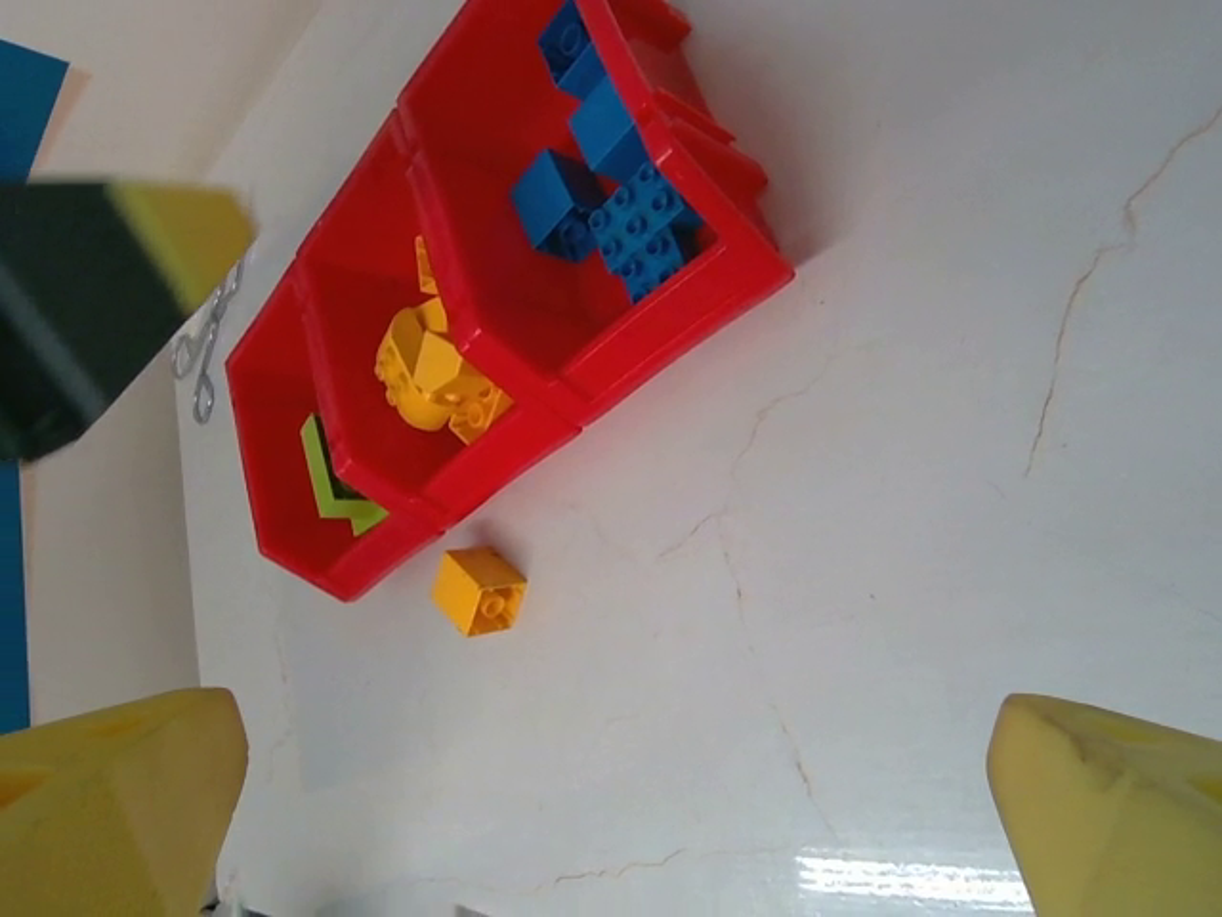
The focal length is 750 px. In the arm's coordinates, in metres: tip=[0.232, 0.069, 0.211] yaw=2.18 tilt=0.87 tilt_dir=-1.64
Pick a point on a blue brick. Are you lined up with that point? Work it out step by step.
Blue brick: at (613, 148)
Spot straight below the gripper: (1034, 579)
Error right in the picture ≈ -0.152 m
Error up in the picture ≈ 0.175 m
Picture right, in the arm's axes = (cos(yaw), sin(yaw)) = (cos(2.18), sin(2.18)) = (-0.572, 0.820)
Picture up, in the arm's axes = (-sin(yaw), cos(yaw)) = (-0.820, -0.572)
Move = error right · picture right + error up · picture up = -0.152 · (-0.572, 0.820) + 0.175 · (-0.820, -0.572) = (-0.057, -0.225) m
Target = tip + move = (0.232, 0.069) + (-0.057, -0.225) = (0.175, -0.156) m
Distance to move = √((-0.057)² + (-0.225)²) = 0.232 m
Lined up (within 0.02 m)? 0.232 ≥ 0.02, so no
